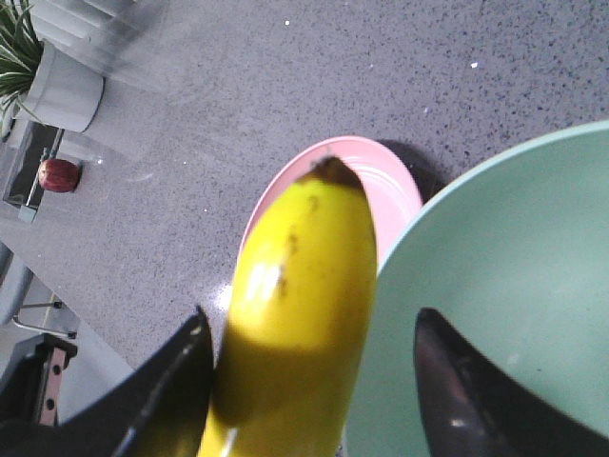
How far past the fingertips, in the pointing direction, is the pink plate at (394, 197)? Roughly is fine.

0.21 metres.

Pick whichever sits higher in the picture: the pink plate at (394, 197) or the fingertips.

The pink plate at (394, 197).

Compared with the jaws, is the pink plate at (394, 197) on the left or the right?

Right.

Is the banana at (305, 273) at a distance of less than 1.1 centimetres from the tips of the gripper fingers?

No.

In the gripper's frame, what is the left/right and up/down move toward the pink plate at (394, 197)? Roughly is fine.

Right: 0.06 metres / down: 0.03 metres.

